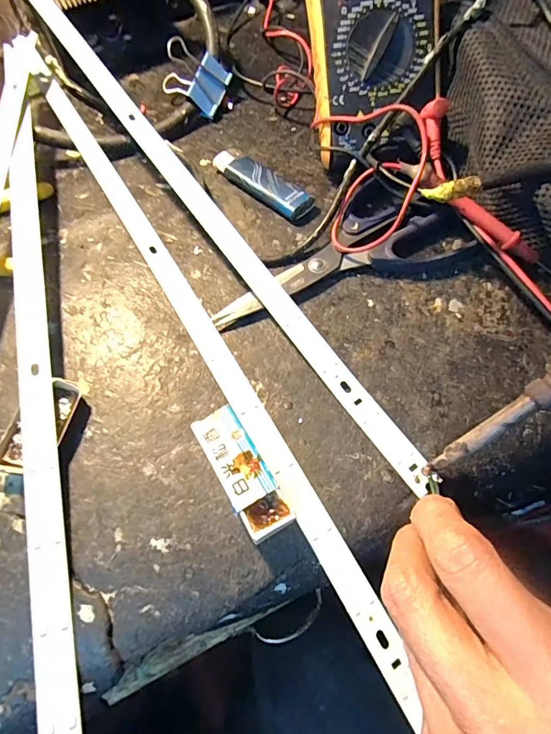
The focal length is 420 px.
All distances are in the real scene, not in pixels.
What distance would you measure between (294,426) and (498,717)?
129 millimetres

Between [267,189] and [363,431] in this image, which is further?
[267,189]

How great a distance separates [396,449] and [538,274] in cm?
14.9

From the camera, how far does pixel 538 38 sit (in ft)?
0.90

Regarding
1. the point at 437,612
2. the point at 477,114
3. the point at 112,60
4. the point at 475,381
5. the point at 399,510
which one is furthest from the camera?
the point at 112,60

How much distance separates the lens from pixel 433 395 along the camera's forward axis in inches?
8.90

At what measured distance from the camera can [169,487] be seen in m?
0.20

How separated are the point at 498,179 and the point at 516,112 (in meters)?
0.06

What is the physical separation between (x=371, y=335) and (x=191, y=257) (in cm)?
12.7

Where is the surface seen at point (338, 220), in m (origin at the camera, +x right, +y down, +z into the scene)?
(0.039, -0.093, 0.263)

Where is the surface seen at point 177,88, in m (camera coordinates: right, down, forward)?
(-0.083, -0.236, 0.342)

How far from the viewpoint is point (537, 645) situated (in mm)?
127

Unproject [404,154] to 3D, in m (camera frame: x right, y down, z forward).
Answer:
(0.087, -0.145, 0.285)

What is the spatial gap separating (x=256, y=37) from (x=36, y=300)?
35.3 centimetres

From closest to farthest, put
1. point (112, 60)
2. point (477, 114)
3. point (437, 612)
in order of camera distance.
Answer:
point (437, 612) → point (477, 114) → point (112, 60)

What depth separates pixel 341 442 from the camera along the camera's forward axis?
0.21m

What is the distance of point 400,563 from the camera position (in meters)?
0.17

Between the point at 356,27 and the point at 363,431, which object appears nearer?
the point at 363,431

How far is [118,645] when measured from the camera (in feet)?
0.58

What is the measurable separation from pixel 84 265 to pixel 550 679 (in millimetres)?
291

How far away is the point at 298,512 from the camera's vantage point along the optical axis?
19.7cm

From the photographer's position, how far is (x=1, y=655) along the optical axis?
171 millimetres
